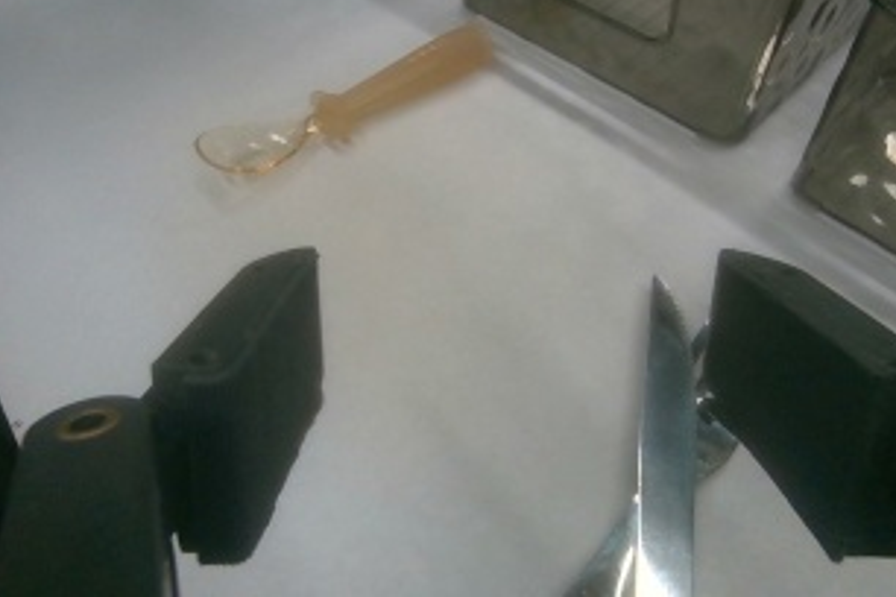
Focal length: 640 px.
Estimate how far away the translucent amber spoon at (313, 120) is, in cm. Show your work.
Real size ≈ 12.6 cm
Edge pixels: (212, 162), (490, 47)
Apparent size = sqrt((490 - 212)^2 + (162 - 47)^2) = 301 px
Distance = focal length * real size / apparent size = 640 * 12.6 / 301 = 26.8 cm
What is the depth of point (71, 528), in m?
0.051
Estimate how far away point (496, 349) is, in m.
0.200
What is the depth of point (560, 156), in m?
0.245
